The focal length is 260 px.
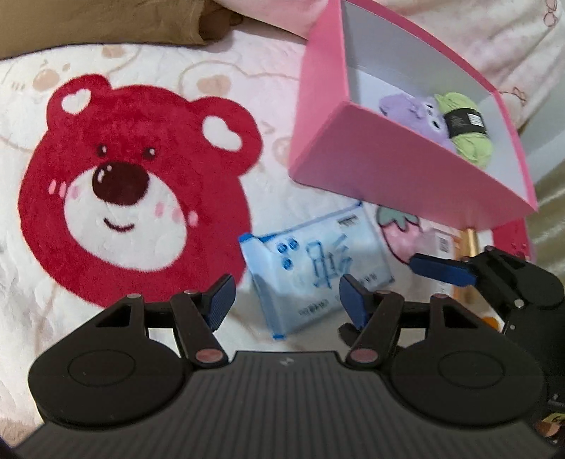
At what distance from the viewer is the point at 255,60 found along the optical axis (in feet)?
0.877

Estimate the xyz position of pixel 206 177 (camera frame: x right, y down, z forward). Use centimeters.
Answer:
(-6.6, -3.4, 21.2)

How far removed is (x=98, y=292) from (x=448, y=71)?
463 mm

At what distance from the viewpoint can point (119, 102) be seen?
7.96 inches

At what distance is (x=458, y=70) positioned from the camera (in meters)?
0.265

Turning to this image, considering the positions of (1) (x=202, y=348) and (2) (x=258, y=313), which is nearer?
(1) (x=202, y=348)

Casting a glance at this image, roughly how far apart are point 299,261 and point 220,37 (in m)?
0.281

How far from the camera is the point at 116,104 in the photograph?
7.90 inches

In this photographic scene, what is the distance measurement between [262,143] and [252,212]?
69mm

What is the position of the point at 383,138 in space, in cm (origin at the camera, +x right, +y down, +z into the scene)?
(6.3, -5.1, 15.5)

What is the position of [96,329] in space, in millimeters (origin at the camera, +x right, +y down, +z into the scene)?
(-57, 34, 60)

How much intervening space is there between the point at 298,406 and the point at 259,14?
0.342 m

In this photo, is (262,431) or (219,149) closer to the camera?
(262,431)

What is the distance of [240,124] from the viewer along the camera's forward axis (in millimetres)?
238

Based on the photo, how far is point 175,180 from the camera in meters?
0.202

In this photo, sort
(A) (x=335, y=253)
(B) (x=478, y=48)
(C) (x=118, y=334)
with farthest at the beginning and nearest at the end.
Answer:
(B) (x=478, y=48) → (A) (x=335, y=253) → (C) (x=118, y=334)

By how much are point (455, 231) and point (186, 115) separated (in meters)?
0.339

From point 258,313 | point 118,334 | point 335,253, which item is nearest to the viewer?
point 118,334

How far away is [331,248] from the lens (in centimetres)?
21.3

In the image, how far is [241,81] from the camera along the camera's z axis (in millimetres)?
251

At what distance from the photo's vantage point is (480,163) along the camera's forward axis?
0.875 feet

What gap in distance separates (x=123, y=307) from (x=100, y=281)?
0.113 meters

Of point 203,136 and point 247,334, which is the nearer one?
point 247,334
